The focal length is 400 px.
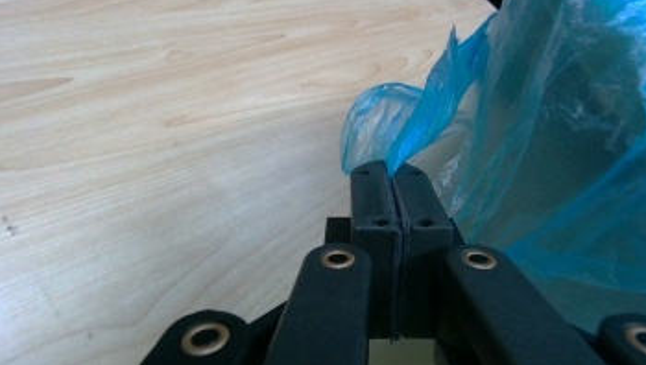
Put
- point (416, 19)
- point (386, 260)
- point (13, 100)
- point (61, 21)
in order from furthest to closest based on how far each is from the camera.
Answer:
point (416, 19) > point (61, 21) > point (13, 100) > point (386, 260)

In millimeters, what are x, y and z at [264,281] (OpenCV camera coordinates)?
(-33, 57, 232)

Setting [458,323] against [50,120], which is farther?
[50,120]

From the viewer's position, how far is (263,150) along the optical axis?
0.285m

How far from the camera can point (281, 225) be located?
0.256 meters

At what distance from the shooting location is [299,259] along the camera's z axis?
0.247m

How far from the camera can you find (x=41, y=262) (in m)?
0.200

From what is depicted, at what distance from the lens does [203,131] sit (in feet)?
0.905

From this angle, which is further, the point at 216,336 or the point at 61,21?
the point at 61,21

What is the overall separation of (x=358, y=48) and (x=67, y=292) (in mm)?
313

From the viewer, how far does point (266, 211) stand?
25.8 centimetres

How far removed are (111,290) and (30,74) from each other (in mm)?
151

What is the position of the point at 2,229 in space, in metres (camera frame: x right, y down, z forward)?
(-0.155, 0.023, 0.203)

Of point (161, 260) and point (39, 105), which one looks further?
point (39, 105)

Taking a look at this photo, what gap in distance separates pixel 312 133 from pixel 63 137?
15.9 centimetres

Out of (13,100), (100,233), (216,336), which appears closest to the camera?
(216,336)

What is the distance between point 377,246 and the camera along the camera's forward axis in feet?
0.269

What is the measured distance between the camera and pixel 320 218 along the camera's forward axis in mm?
268

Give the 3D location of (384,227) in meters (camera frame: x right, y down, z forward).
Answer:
(0.013, 0.009, 0.082)

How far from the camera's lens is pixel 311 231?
0.855ft

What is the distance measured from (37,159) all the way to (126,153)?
0.043 meters

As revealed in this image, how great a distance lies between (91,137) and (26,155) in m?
0.033

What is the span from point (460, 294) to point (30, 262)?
21.1 cm
